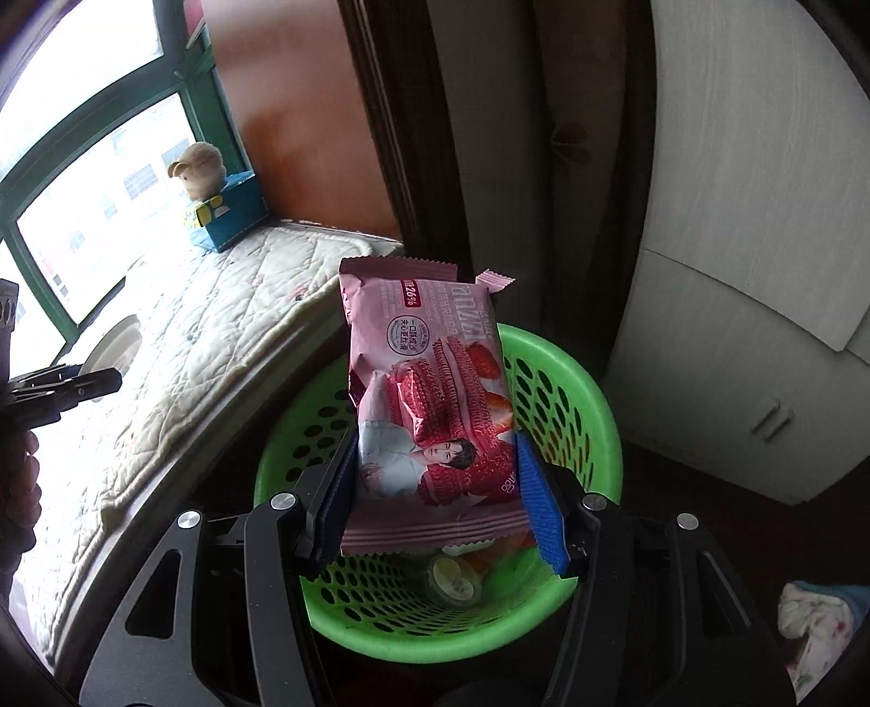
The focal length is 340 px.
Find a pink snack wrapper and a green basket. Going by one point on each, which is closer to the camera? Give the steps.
Pink snack wrapper: pixel (430, 394), depth ≈ 11.6 cm
Green basket: pixel (364, 605), depth ≈ 19.2 cm
Depths: 11.6 < 19.2
Closer: pink snack wrapper
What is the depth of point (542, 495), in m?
0.083
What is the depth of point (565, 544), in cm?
6.4
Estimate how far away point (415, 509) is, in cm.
10.0
